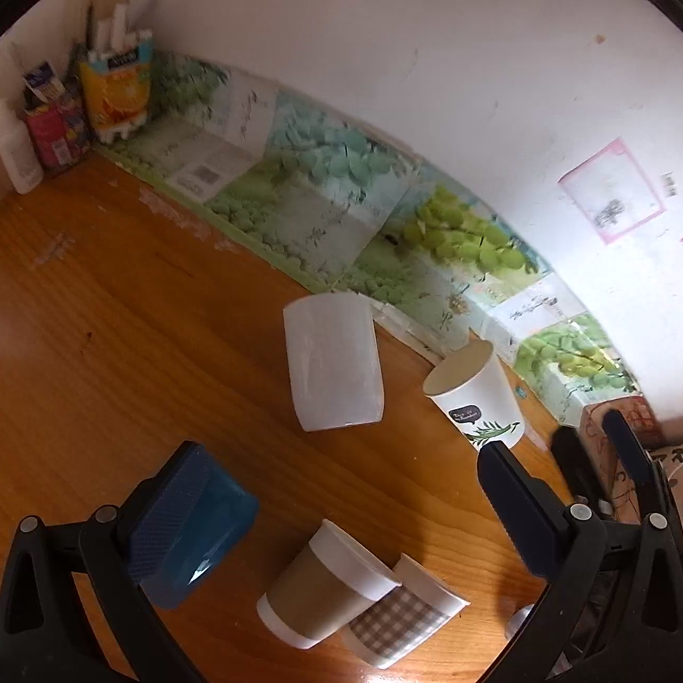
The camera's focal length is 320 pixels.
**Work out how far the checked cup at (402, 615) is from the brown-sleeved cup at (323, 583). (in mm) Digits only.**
67

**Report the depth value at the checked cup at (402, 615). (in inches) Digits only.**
6.4

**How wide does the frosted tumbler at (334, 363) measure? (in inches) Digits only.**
2.4

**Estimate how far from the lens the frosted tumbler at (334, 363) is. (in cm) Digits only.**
20.9

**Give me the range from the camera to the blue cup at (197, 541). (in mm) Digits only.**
147

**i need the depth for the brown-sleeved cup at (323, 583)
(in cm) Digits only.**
15.7

